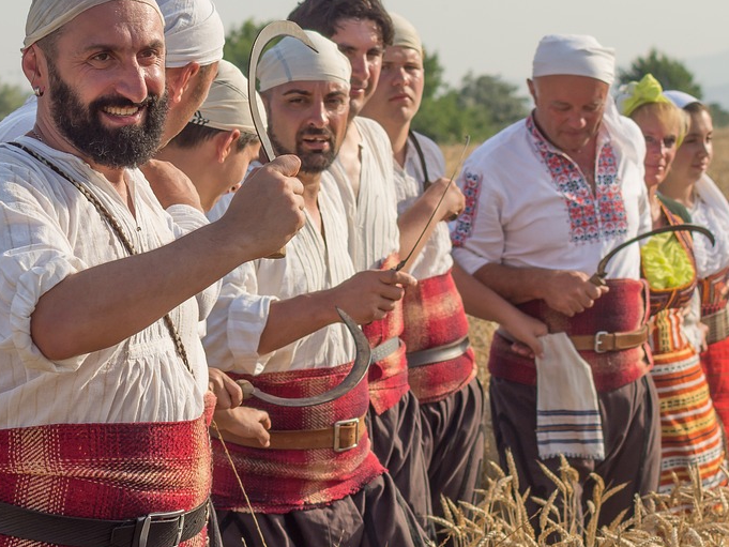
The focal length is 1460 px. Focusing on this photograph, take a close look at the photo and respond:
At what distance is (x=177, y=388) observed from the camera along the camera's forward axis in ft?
7.80

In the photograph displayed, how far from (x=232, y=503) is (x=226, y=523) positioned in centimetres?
5

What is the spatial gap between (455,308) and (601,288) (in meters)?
0.48

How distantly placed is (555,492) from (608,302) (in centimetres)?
133

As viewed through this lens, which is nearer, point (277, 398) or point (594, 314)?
point (277, 398)

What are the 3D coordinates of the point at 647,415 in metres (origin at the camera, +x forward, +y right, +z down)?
(4.75, 0.92, 0.47)

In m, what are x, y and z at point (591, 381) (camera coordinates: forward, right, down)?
(4.58, 0.71, 0.34)

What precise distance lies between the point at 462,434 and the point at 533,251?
0.68 m

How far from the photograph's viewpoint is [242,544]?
3433mm

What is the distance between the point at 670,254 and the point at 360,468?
6.25 feet

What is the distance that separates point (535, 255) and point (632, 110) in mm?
840

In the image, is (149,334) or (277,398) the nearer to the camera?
(149,334)

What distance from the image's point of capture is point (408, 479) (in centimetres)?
397

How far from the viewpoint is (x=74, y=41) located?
7.41ft

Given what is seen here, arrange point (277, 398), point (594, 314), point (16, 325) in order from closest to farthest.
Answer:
point (16, 325) < point (277, 398) < point (594, 314)

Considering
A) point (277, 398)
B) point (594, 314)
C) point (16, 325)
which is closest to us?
point (16, 325)

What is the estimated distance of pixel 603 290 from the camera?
4.58 meters

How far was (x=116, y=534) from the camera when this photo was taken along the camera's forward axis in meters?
2.33

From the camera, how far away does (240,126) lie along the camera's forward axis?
3.43 m

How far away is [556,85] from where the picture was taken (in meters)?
4.66

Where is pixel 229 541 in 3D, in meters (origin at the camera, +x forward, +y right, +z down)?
(3.45, -0.32, 0.63)

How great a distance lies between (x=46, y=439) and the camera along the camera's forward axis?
2.27 metres

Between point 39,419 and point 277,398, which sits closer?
point 39,419
